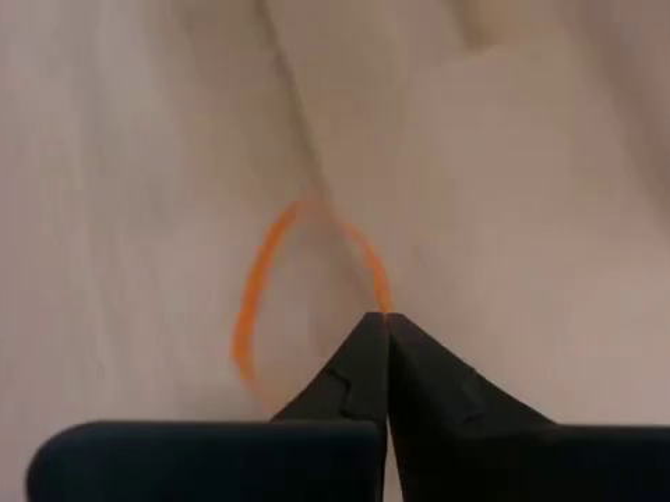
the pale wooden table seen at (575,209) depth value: 16cm
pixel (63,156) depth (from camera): 16cm
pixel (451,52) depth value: 17cm
